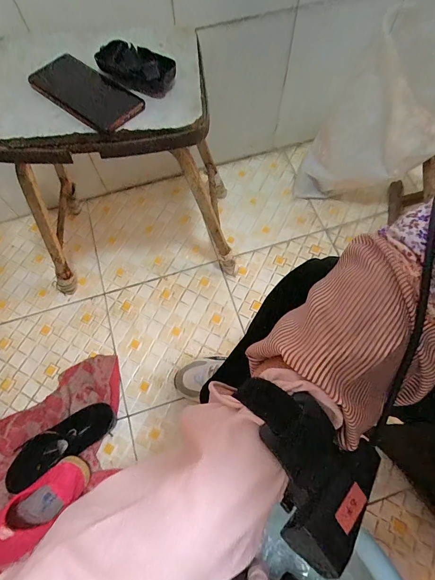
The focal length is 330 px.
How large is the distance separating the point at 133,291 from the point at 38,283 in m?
0.231

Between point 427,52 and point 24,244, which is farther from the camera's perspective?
point 24,244

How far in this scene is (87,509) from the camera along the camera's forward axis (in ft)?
0.525

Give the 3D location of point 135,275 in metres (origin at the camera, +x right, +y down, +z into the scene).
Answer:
(-0.199, -0.035, 0.798)

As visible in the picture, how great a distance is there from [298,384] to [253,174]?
80.7 cm

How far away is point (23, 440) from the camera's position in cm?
65.2

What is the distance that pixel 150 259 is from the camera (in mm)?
814

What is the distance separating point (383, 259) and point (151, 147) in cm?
33.6

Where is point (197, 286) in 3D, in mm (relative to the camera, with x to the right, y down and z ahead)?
(-47, -9, 789)

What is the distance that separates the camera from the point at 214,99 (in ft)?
2.755

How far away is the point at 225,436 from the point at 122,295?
67.0 cm

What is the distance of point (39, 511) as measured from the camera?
0.590 metres

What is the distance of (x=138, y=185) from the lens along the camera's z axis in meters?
0.879

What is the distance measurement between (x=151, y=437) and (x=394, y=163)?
2.374 ft

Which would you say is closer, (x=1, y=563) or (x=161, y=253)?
(x=1, y=563)

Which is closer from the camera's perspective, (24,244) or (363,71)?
(363,71)

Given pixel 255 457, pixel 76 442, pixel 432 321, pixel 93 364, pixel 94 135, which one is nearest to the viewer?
pixel 255 457

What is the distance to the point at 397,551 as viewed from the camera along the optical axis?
0.589 m

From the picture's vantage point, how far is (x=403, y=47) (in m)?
0.514

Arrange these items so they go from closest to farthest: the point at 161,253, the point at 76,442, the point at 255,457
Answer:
the point at 255,457 < the point at 76,442 < the point at 161,253

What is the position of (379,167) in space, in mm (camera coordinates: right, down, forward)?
(371, -280, 750)

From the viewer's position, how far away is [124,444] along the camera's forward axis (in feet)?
2.191

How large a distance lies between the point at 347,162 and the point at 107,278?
0.623 m
